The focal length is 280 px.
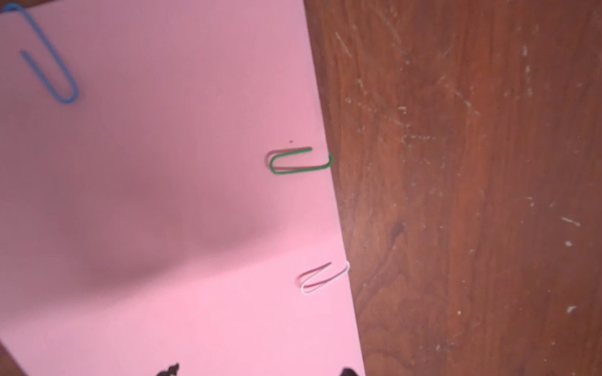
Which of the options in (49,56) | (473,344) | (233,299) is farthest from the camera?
(473,344)

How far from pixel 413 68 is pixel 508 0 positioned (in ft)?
0.156

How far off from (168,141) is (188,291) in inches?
2.44

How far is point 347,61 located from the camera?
122 millimetres

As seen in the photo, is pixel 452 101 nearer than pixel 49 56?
No

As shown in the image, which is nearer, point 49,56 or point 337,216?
point 49,56

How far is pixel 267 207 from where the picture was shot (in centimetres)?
12.3

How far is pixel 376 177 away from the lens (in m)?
0.139

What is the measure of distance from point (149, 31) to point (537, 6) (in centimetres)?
16.0

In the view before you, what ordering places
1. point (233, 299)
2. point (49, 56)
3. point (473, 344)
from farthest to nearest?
point (473, 344) > point (233, 299) > point (49, 56)

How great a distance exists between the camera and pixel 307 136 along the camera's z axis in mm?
123

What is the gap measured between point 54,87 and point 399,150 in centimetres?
13.7

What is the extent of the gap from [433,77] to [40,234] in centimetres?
17.1

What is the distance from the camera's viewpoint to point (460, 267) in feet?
0.564

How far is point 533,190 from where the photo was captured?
17.5 cm

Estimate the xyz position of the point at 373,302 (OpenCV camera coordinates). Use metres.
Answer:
(0.038, 0.059, 0.157)

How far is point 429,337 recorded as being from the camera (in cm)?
17.8

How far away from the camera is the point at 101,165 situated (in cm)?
9.7

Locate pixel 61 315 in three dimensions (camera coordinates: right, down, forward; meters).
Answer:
(-0.100, 0.050, 0.102)

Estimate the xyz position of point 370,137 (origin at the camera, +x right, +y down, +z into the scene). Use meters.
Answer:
(0.029, -0.020, 0.133)

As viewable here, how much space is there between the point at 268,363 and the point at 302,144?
4.20 inches

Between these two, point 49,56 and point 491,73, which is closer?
point 49,56

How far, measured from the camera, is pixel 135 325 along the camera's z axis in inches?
4.48
